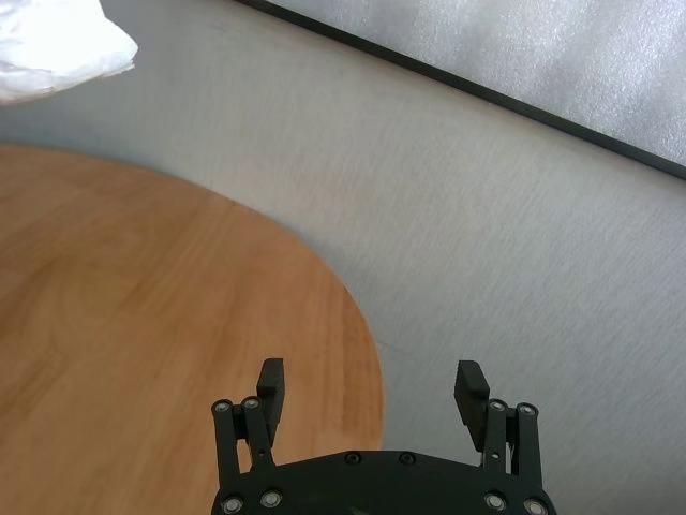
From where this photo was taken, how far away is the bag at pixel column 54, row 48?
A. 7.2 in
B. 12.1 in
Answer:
A
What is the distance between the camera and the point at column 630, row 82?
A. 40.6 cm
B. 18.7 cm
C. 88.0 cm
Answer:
A
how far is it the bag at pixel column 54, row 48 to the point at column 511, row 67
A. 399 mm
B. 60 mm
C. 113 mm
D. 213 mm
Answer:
A
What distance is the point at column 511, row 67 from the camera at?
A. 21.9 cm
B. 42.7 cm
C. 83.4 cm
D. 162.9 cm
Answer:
B
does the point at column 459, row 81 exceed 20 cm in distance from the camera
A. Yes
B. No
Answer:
A
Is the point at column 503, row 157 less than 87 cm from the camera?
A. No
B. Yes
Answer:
B
